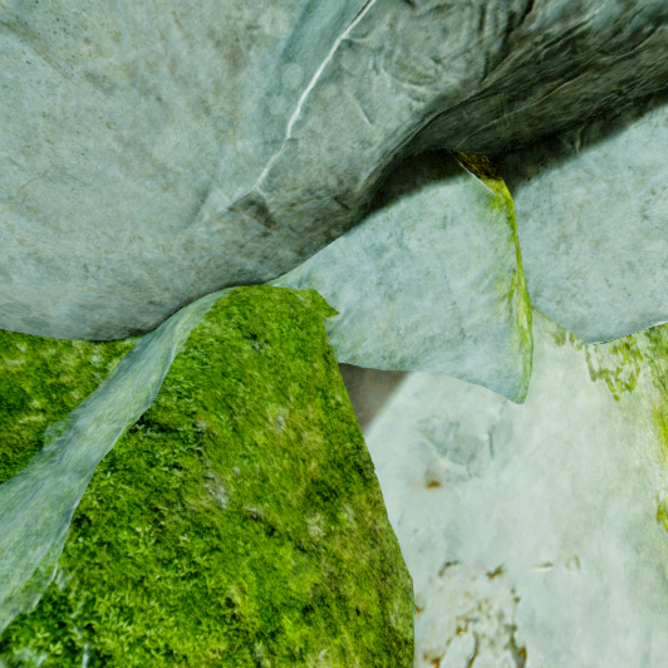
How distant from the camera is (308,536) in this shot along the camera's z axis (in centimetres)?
136

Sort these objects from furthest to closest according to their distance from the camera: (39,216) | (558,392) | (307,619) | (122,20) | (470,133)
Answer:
1. (558,392)
2. (470,133)
3. (39,216)
4. (307,619)
5. (122,20)

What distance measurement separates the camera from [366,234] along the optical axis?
6.03 ft

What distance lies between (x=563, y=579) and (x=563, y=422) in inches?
28.5

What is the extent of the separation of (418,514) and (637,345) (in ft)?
5.84

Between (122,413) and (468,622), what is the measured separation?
1.64 m

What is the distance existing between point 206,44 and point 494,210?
49.5 inches

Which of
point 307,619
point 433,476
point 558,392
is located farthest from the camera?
point 558,392

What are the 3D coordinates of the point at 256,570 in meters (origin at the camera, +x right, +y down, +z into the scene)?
(-0.22, 0.68, 1.14)

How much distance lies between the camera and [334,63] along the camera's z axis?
1.14 m

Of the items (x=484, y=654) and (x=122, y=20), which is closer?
(x=122, y=20)

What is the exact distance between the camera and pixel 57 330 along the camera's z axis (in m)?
1.90

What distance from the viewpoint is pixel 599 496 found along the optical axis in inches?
82.5

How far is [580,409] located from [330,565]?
1588 millimetres

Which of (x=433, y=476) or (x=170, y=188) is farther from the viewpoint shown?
(x=433, y=476)

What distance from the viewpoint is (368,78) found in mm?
1200

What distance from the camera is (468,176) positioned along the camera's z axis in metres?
1.74

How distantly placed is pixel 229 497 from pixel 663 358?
9.13 ft

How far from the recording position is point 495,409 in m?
2.02

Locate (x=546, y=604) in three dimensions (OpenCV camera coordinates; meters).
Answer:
(0.96, 1.23, 1.87)

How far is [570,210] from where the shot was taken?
1.98 meters

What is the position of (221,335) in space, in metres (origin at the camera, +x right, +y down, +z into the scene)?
(-0.44, 0.01, 1.54)
